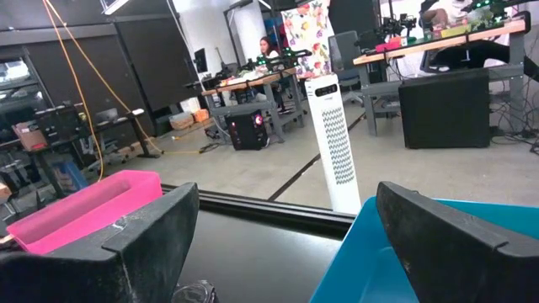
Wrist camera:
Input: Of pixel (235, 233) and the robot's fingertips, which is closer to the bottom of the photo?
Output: pixel (235, 233)
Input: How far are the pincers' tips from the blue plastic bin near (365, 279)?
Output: about 0.226 m
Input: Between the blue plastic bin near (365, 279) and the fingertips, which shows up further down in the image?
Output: the blue plastic bin near (365, 279)
